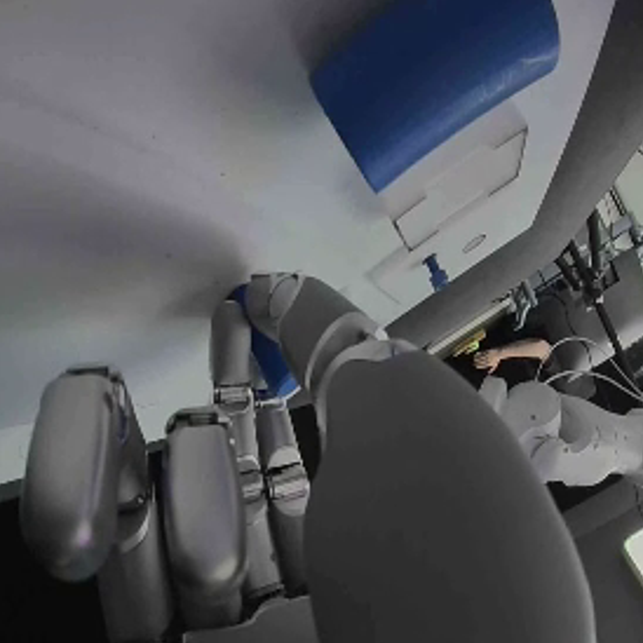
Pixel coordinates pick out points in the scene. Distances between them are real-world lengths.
So how far is the point at (177, 369) from the point at (559, 97)? Use a full sentence.
The Euclidean distance from the point at (177, 369) to the point at (559, 97) measures 23.4 cm.

So how far is the point at (174, 134) from the point at (493, 292)? Use a full sentence.
The Euclidean distance from the point at (174, 134) to the point at (493, 292) measures 62.0 cm.

So how far is the point at (416, 123) from the point at (259, 123)? Use a full sentence.
The Euclidean distance from the point at (416, 123) to the point at (259, 123) measures 4.5 cm.

